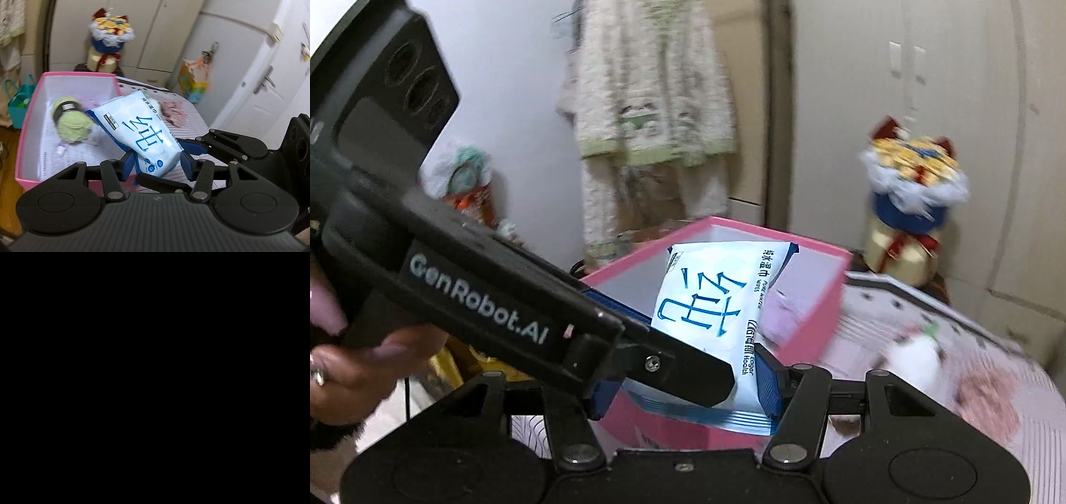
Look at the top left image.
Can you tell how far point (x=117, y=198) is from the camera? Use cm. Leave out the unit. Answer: 5.7
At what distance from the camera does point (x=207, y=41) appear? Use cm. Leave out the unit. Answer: 90.5
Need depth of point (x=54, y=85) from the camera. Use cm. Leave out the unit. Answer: 31.0
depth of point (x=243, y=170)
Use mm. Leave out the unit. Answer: 76
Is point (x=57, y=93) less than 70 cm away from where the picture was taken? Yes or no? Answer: Yes
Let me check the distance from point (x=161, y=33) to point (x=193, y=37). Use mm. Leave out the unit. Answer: 288
